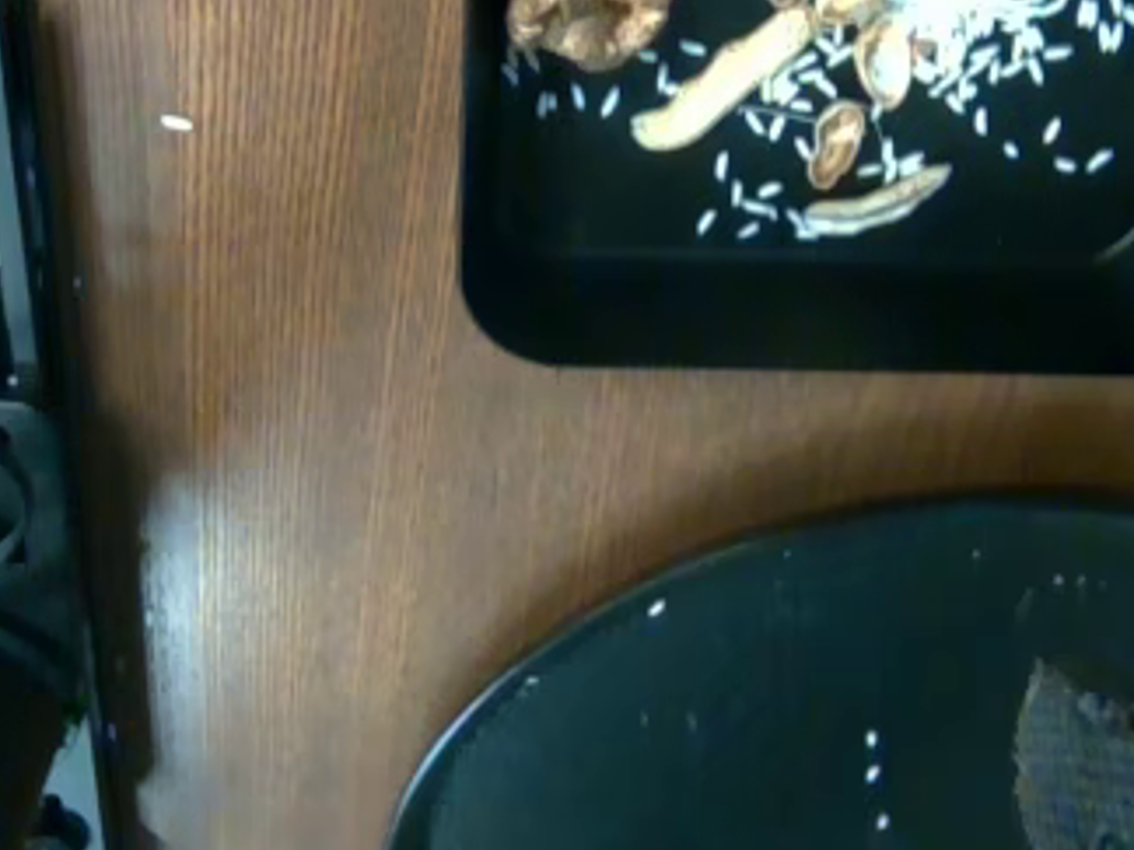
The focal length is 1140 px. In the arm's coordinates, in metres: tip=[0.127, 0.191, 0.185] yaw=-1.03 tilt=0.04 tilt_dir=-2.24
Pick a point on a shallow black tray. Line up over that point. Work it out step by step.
Shallow black tray: at (1051, 274)
Where the gripper would land: (461, 91)
Error right in the picture ~ 0.153 m
Error up in the picture ~ -0.052 m
Picture right, in the arm's axes = (cos(yaw), sin(yaw)) = (cos(-1.03), sin(-1.03)) = (0.515, -0.857)
Picture up, in the arm's axes = (-sin(yaw), cos(yaw)) = (0.857, 0.515)
Move = error right * picture right + error up * picture up = 0.153 * (0.515, -0.857) + (-0.052) * (0.857, 0.515) = (0.034, -0.158) m
New position = tip + move = (0.127, 0.191) + (0.034, -0.158) = (0.161, 0.033) m
Distance to move = sqrt(0.034**2 + (-0.158)**2) = 0.162 m
Lined up before the move (within 0.02 m)? 0.162 >= 0.02, so no
